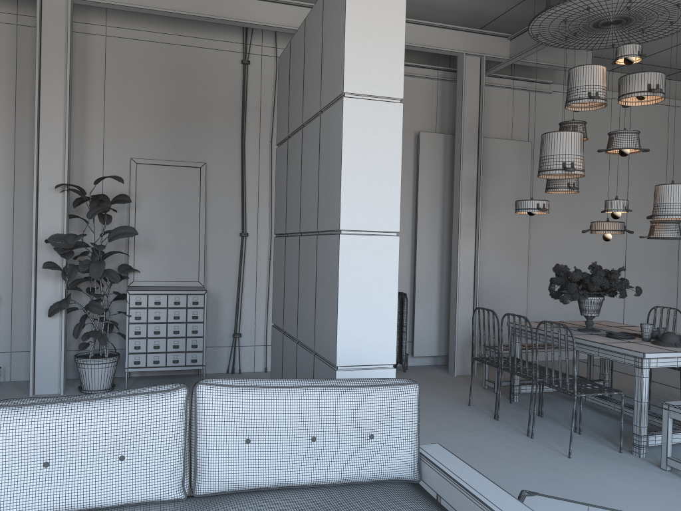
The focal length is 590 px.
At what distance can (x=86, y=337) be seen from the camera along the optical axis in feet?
19.2

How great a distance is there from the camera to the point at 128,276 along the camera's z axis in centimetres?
644

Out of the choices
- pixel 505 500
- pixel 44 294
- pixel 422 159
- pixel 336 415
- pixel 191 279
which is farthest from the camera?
pixel 422 159

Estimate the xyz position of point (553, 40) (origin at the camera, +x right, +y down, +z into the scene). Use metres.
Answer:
(2.16, -2.18, 5.97)

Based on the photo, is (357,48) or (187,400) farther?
(357,48)

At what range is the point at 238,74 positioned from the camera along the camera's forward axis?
6.91 metres

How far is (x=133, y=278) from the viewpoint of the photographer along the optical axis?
6.46 m

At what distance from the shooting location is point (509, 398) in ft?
20.0

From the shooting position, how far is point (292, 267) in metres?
4.72

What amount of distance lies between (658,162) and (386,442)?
8.01m

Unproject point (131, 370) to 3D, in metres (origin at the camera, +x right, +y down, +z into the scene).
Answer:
(-2.12, 1.16, 5.98)

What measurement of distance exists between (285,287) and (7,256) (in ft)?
10.9

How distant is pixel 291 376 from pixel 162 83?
3875mm

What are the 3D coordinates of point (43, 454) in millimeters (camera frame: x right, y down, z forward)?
(-1089, 730, 2163)

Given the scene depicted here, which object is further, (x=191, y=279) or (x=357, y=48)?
(x=191, y=279)

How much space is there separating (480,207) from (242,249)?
9.50 feet

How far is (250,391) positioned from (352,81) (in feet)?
6.53

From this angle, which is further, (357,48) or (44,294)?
(44,294)

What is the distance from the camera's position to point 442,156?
754cm

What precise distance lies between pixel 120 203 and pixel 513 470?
4.54m

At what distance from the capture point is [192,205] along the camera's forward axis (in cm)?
672

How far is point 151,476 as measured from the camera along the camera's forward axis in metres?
2.26

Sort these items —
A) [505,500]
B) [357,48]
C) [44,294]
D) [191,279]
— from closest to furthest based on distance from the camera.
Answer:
[505,500]
[357,48]
[44,294]
[191,279]
